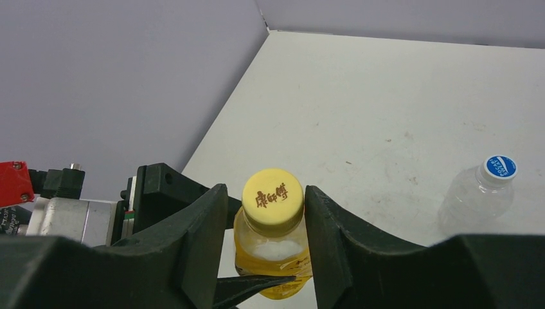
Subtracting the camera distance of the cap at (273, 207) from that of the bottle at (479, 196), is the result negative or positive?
positive

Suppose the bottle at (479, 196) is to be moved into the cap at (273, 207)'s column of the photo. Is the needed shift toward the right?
no

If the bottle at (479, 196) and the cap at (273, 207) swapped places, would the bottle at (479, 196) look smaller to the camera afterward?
no

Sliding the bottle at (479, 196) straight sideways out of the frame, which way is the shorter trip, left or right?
right

